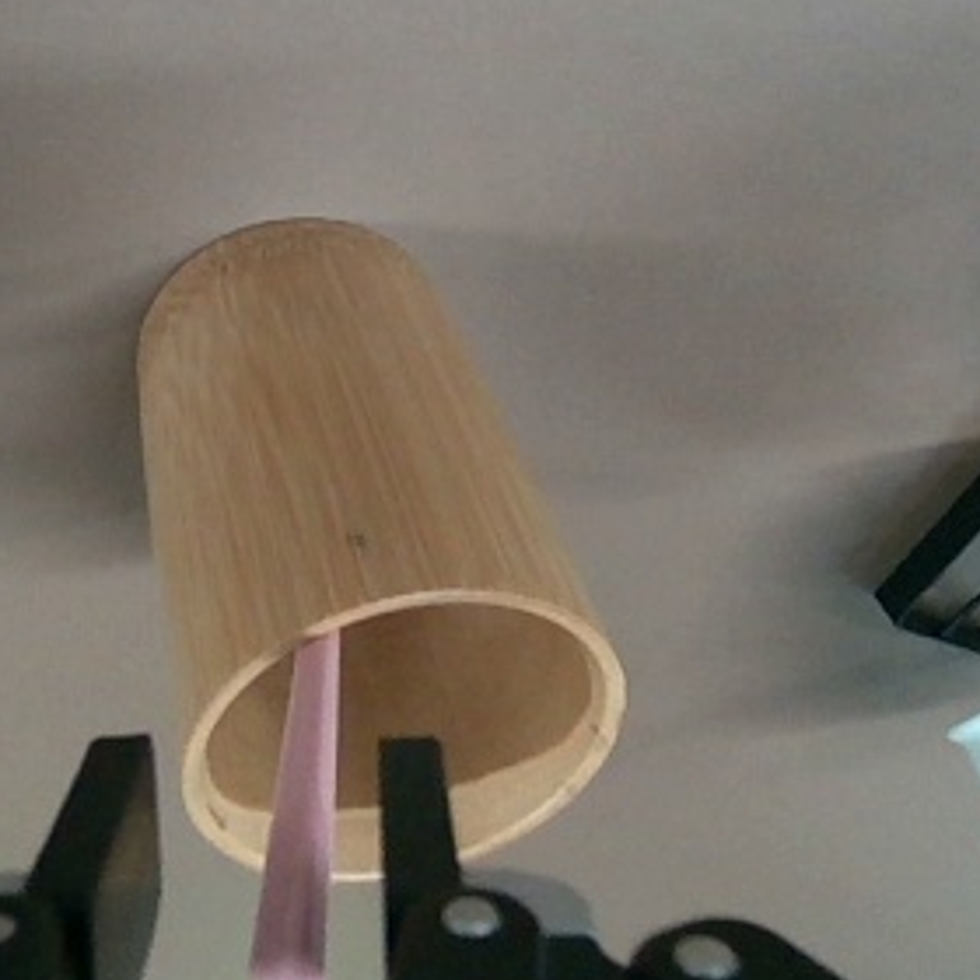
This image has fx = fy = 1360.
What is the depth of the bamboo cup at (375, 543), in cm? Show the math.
Physical size ~ 7.5 cm
Opposite edges: (162, 570), (547, 522)
Size in the image = sqrt((547 - 162)**2 + (570 - 522)**2) = 388 px
Distance from the camera = focal length * physical size / size in the image = 1360 * 7.5 / 388 = 26.3 cm
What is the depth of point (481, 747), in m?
0.278
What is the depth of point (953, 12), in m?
0.333
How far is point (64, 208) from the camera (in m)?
0.314
